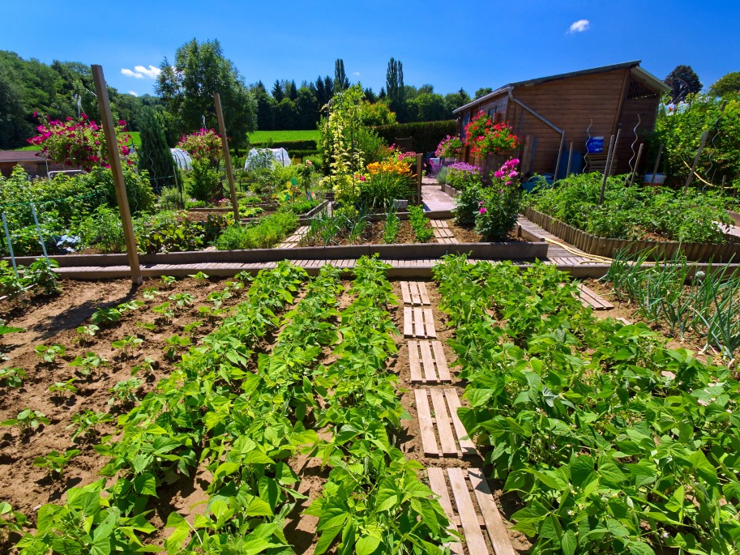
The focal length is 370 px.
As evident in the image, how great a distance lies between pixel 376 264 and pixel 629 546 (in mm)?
3472

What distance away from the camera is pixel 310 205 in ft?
28.8

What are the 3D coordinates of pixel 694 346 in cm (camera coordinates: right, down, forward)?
(270, 58, 326)

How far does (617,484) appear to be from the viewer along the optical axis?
140 cm

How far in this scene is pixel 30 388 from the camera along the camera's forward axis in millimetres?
2649

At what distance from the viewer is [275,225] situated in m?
6.70

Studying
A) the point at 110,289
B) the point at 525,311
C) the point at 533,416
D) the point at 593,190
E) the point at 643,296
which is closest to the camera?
the point at 533,416

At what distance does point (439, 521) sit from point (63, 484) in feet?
6.46

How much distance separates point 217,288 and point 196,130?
1010 inches

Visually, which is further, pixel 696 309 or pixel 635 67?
pixel 635 67

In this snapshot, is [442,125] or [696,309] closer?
[696,309]

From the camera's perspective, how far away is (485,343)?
8.11ft

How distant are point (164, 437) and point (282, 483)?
65 cm

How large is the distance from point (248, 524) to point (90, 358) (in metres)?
2.25

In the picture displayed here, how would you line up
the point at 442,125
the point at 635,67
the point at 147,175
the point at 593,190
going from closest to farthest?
the point at 593,190
the point at 147,175
the point at 635,67
the point at 442,125

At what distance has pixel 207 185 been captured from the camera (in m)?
11.7

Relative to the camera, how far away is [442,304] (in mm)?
3709

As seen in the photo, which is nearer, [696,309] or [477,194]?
[696,309]

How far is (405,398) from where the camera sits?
2.68 meters

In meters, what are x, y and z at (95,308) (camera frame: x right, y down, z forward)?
(-3.17, 0.35, 4.17)

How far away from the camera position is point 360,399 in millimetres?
2240

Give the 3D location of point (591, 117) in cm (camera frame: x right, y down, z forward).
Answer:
(747, -542, 1305)

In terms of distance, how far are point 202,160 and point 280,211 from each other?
17.5 ft
